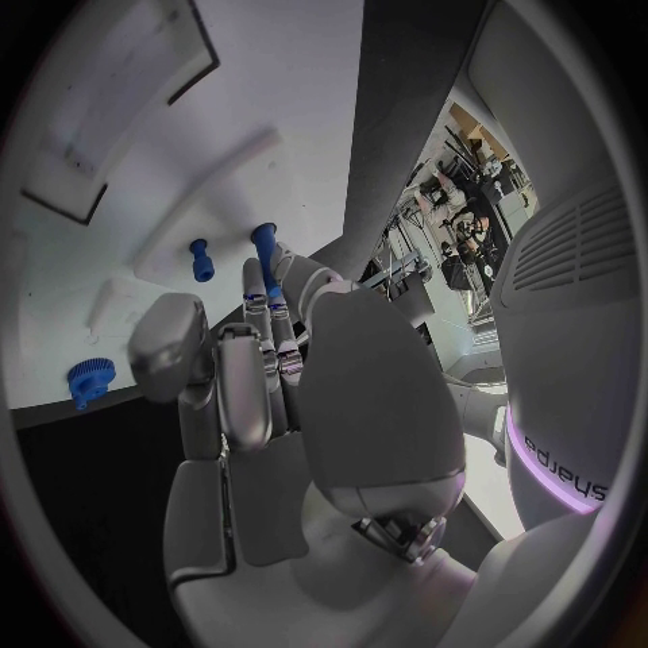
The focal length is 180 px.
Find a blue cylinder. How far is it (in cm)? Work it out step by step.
Location: (203, 269)
Opposite edges: (198, 239), (205, 281)
Size in pixels = sqrt((205 - 198)^2 + (281 - 239)^2) = 43 px
Actual size ≈ 2.4 cm
Distance = focal length * actual size / size in pixels = 180 * 2.4 / 43 = 10.0 cm
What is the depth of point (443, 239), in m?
2.496
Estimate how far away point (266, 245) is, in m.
0.123
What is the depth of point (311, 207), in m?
0.153
